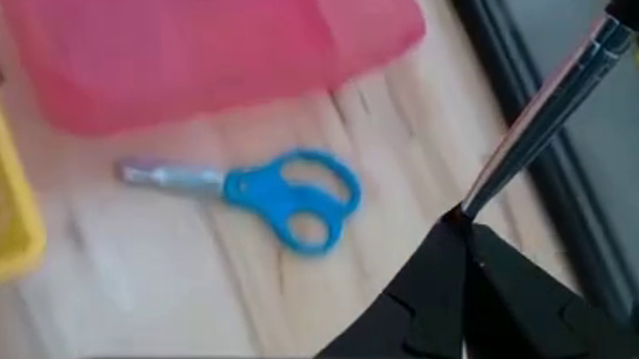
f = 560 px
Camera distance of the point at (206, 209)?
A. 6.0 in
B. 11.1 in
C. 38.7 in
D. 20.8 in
B

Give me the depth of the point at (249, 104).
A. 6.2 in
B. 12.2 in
B

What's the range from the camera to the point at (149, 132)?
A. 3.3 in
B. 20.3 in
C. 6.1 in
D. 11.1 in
D

